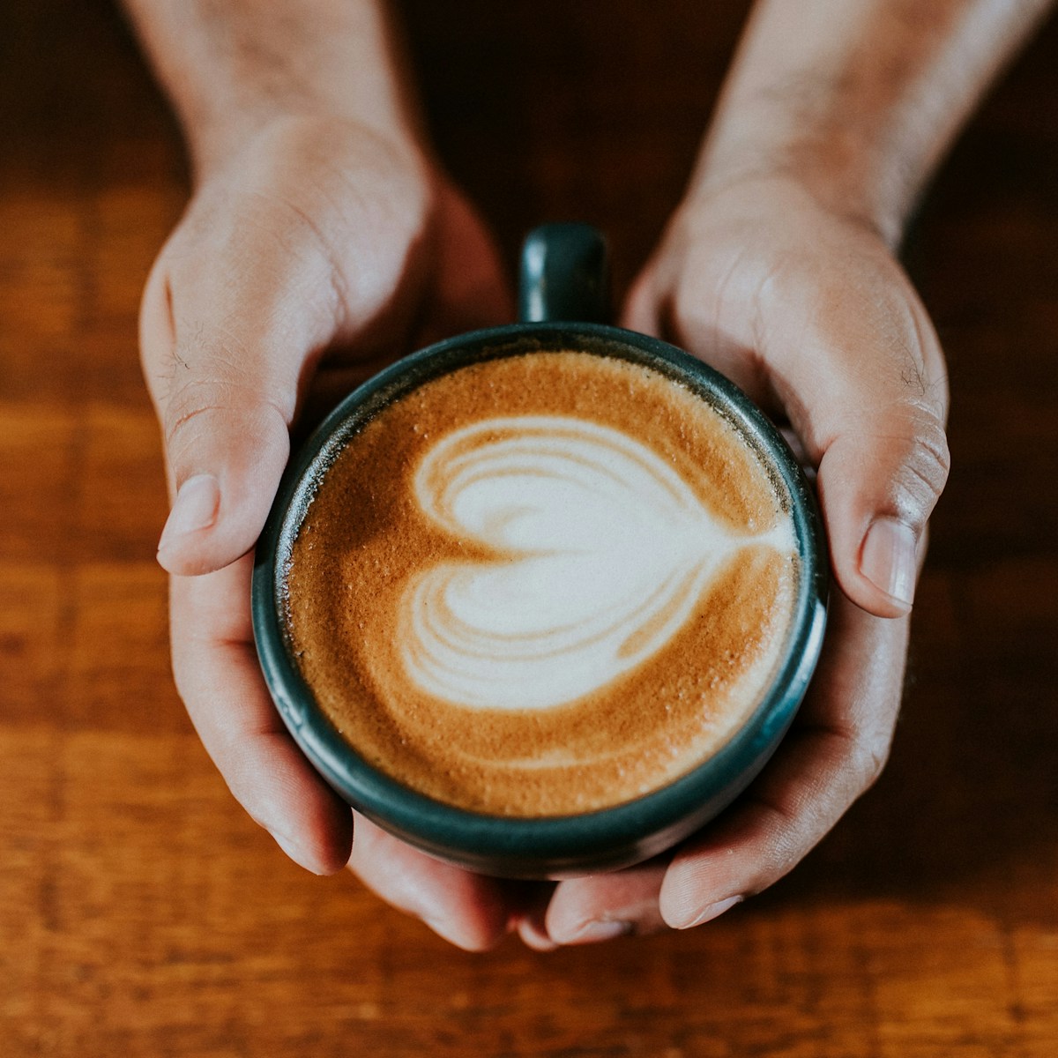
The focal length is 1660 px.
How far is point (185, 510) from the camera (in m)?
0.311
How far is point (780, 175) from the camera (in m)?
0.387
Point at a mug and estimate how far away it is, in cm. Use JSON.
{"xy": [586, 832], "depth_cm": 28.3}
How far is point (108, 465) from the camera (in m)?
0.408
